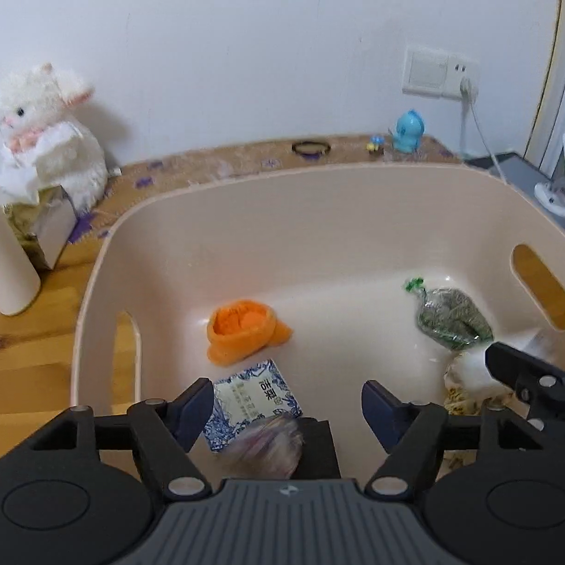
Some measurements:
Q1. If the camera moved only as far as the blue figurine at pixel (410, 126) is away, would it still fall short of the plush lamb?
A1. No.

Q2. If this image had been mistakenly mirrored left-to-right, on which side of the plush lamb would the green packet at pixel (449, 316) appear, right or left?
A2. Left.

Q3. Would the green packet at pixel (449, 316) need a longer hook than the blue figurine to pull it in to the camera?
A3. No.

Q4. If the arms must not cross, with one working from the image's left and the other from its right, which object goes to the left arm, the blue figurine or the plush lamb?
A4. The plush lamb.

